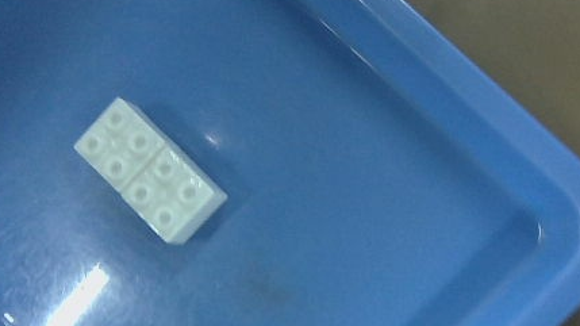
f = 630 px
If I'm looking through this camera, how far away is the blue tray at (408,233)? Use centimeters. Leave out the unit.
28.7
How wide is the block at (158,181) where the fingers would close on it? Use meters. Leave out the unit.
0.033
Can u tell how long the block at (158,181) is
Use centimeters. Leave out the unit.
6.6
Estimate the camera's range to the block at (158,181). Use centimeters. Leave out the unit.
28.0
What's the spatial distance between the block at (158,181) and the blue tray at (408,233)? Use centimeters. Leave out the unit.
11.5
